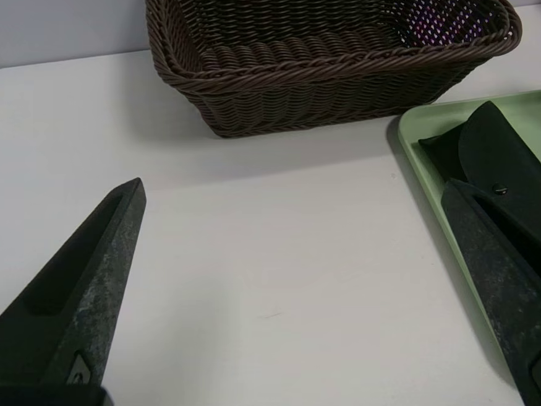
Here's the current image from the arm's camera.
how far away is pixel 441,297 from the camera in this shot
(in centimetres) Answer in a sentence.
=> In camera coordinates, pixel 441,297 has a depth of 30.0 centimetres.
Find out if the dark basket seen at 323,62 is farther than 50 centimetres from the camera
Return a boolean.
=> false
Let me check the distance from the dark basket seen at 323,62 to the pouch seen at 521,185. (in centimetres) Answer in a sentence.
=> Measured point to point, the dark basket seen at 323,62 and the pouch seen at 521,185 are 17.9 centimetres apart.
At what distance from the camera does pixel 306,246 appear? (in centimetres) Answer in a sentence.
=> The camera is separated from pixel 306,246 by 32.2 centimetres.
